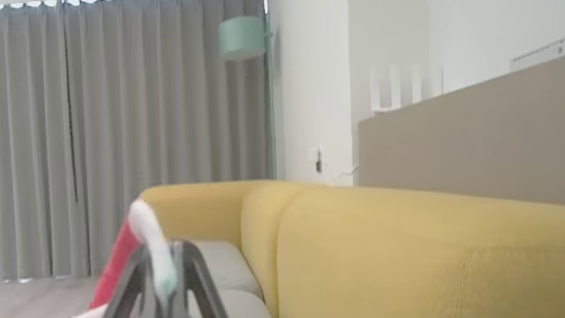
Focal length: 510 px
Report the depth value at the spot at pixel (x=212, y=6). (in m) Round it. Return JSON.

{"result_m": 3.9}

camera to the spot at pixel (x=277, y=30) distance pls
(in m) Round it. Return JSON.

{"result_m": 3.5}

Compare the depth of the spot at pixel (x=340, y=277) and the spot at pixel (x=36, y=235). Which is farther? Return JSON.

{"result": "spot at pixel (x=36, y=235)"}

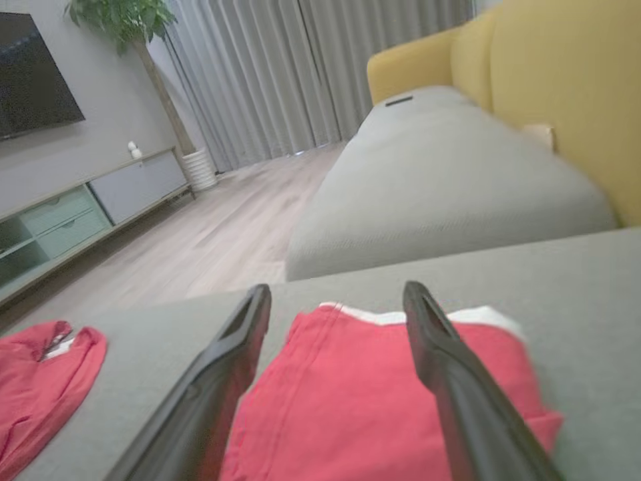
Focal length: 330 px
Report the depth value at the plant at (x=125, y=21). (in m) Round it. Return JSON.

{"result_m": 2.9}

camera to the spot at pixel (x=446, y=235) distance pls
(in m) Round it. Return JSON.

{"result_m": 0.5}

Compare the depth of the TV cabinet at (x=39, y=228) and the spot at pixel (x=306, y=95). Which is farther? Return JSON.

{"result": "spot at pixel (x=306, y=95)"}

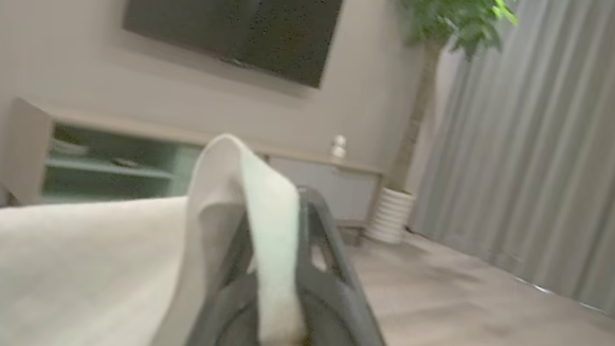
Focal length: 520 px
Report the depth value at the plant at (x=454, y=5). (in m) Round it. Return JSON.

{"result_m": 3.3}

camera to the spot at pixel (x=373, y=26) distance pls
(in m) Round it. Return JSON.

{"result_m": 3.3}

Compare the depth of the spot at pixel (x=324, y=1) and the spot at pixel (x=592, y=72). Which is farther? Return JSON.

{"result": "spot at pixel (x=592, y=72)"}

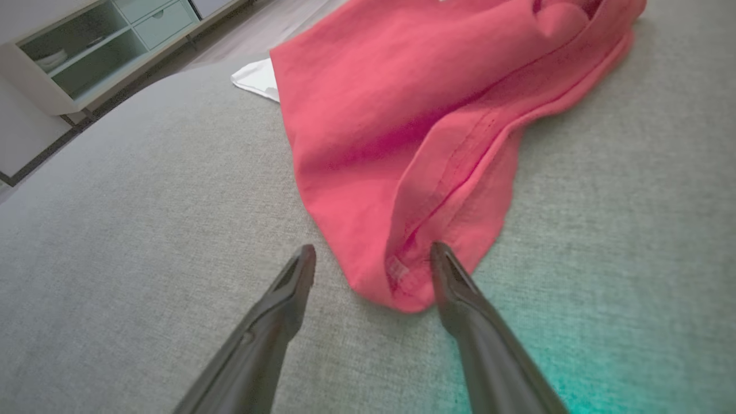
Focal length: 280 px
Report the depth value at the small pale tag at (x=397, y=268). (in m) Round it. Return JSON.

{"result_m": 0.1}

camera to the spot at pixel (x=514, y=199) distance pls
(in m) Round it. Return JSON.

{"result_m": 0.1}

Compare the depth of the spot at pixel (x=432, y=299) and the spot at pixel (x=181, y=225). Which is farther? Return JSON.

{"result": "spot at pixel (x=181, y=225)"}

